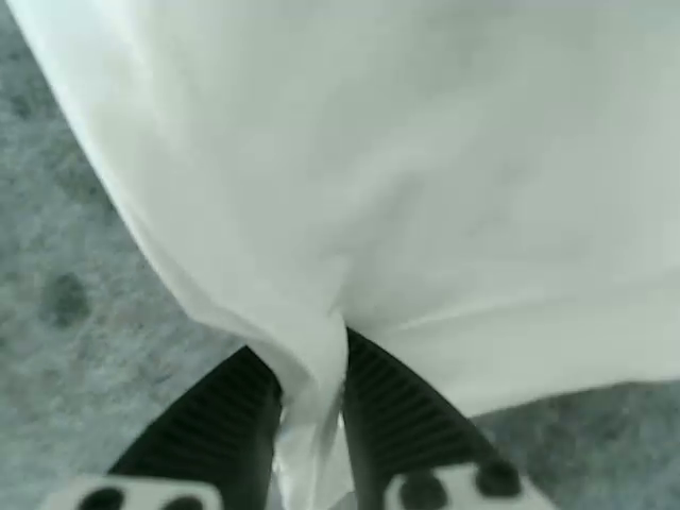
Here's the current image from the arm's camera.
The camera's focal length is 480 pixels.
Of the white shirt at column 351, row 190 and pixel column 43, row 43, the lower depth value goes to pixel column 43, row 43.
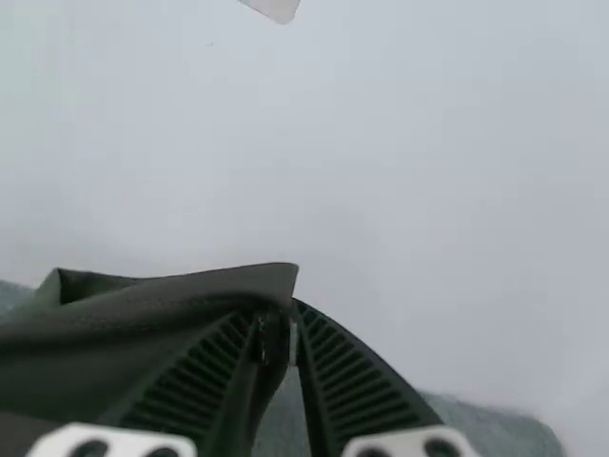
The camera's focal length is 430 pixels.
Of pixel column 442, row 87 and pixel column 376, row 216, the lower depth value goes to pixel column 442, row 87.
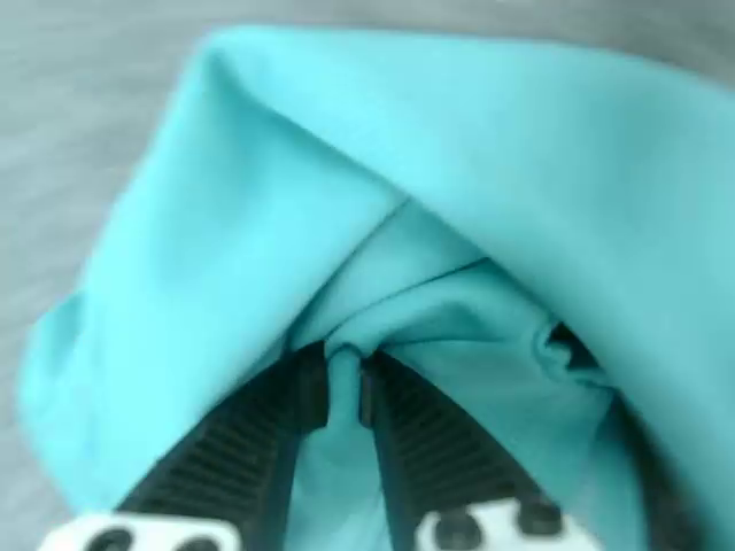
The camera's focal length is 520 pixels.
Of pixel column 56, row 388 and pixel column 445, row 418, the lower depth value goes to pixel column 445, row 418.
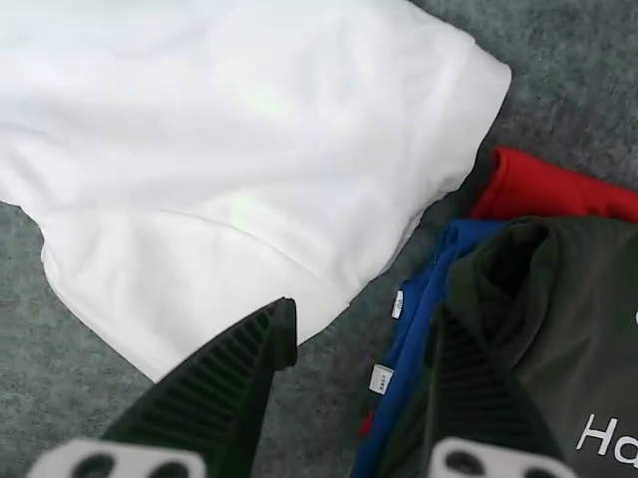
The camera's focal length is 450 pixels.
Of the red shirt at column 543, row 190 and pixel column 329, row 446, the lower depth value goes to the red shirt at column 543, row 190.
